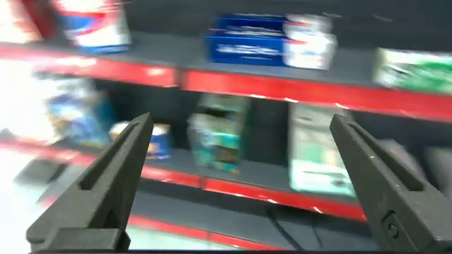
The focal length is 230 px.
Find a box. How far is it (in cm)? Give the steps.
Pixel: (219, 118)
Edge pixels: (189, 128), (240, 135)
Apparent size = sqrt((240 - 189)**2 + (135 - 128)**2) = 51 px
Physical size ~ 14.5 cm
Distance from the camera = focal length * physical size / apparent size = 230 * 14.5 / 51 = 65.4 cm
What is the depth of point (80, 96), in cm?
74.1
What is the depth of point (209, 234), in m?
0.971
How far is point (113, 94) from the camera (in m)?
0.978
